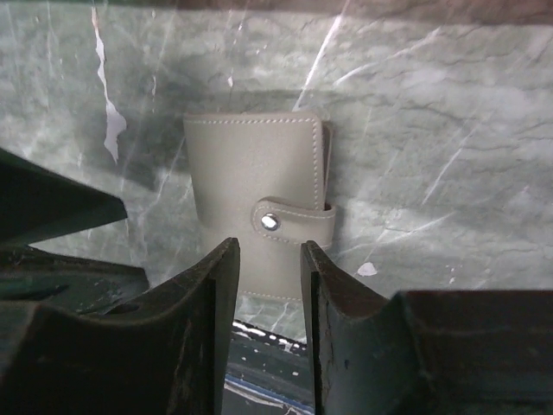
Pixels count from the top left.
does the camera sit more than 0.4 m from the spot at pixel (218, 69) No.
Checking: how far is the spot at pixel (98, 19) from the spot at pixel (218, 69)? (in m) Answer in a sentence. The 3D distance between the spot at pixel (98, 19) and the spot at pixel (218, 69) comes to 0.077 m.
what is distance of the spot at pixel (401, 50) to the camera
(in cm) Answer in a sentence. The spot at pixel (401, 50) is at a depth of 14.3 cm.
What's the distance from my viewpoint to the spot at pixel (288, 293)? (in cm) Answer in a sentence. Measured from the camera, the spot at pixel (288, 293) is 19.4 cm away.
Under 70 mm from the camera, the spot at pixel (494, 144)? No.
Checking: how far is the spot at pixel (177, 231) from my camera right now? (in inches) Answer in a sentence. The depth of the spot at pixel (177, 231) is 9.1 in.
